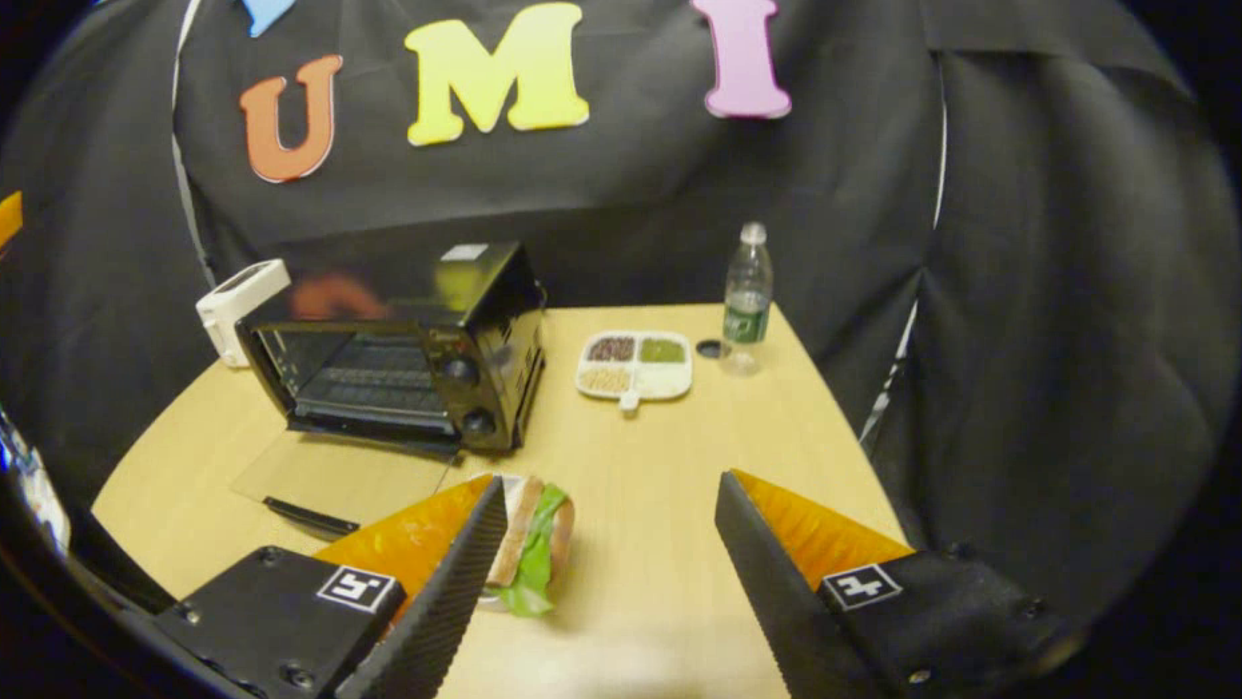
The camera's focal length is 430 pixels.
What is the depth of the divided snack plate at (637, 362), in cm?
57.2
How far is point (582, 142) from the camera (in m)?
0.706
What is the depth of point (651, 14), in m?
0.588
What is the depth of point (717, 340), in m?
0.634
